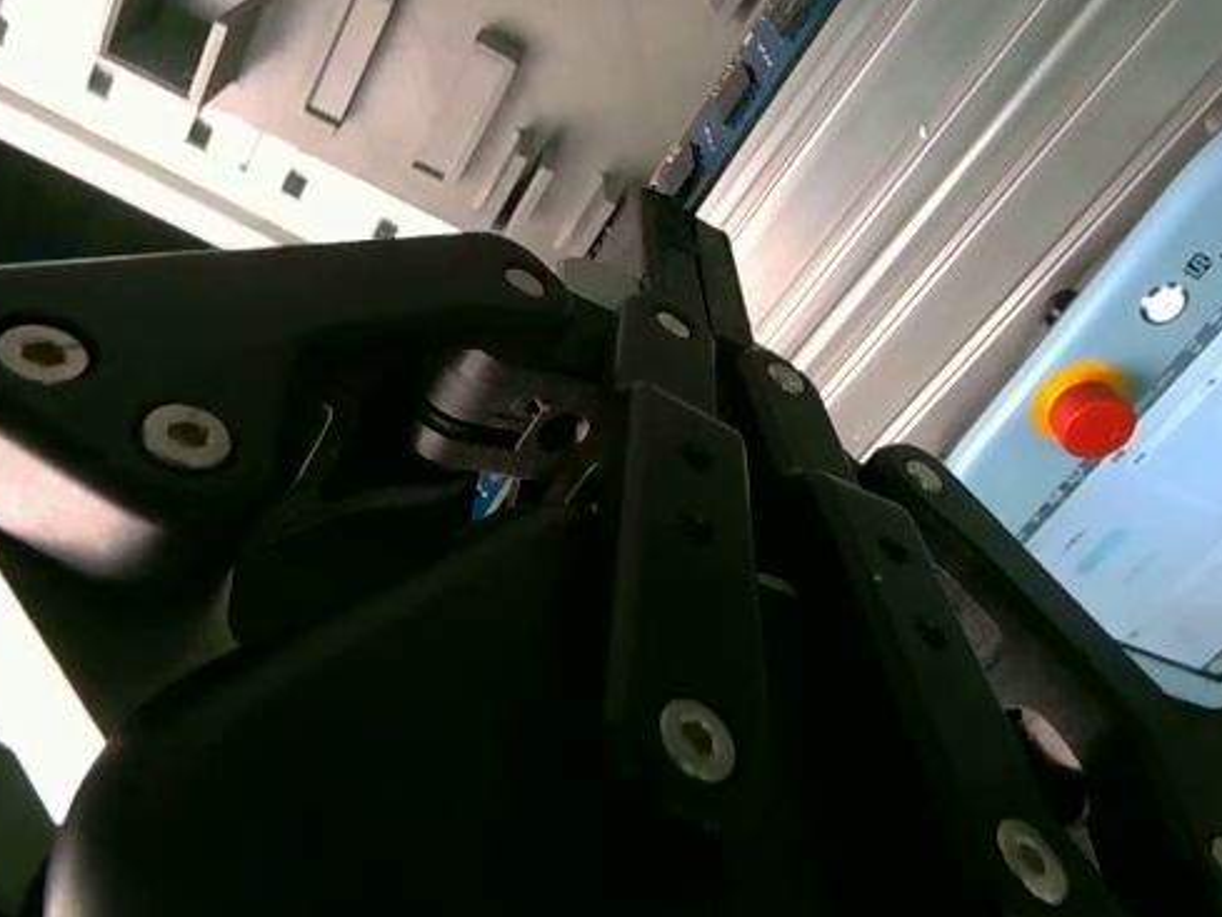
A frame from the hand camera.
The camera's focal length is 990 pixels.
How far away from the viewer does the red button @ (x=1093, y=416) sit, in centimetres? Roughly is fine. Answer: 37
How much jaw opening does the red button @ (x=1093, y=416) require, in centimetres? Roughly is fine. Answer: 3
